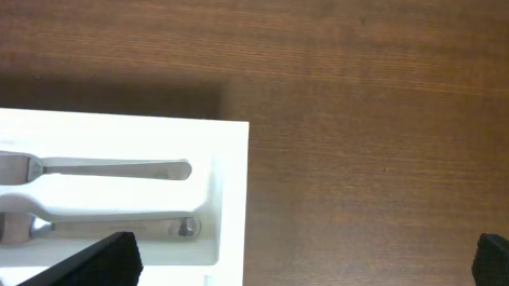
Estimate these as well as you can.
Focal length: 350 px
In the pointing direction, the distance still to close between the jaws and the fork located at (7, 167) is 17.9 cm.
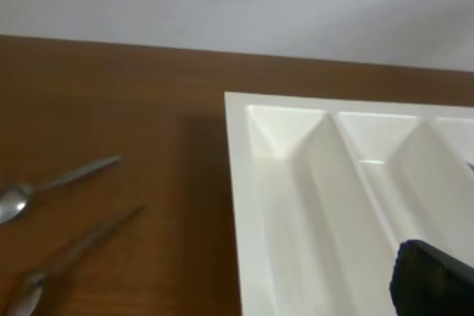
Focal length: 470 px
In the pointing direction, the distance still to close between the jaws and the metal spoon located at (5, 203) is 19.8 cm.
